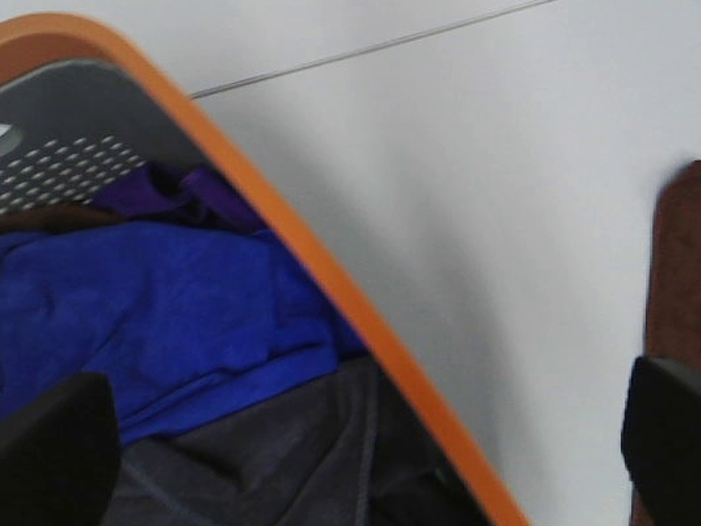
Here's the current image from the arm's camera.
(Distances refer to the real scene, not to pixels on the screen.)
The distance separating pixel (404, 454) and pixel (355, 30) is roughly 11.0 inches.
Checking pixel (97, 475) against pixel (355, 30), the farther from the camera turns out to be pixel (355, 30).
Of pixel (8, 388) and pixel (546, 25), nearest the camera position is pixel (8, 388).
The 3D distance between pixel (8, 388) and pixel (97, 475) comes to 12.1 inches.
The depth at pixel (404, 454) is 14.6 inches.
